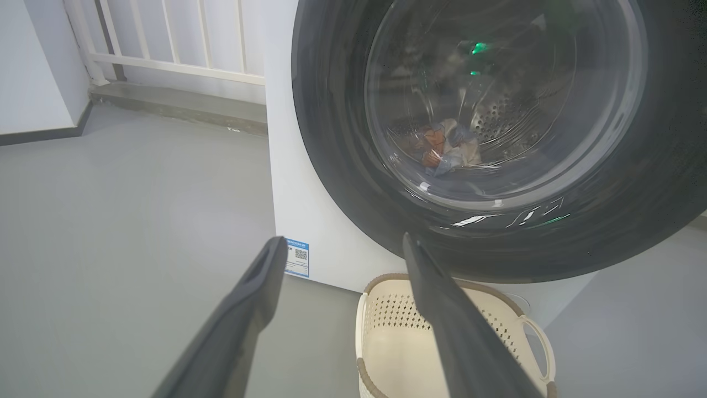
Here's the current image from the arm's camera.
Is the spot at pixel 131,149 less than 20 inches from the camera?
no
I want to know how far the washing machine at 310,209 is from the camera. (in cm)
51.3 centimetres
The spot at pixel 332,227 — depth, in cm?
52.4 centimetres
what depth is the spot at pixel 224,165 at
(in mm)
1058 millimetres
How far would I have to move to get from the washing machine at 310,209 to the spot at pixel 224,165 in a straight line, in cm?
71.8 centimetres
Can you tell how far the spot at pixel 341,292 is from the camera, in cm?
63.9 centimetres
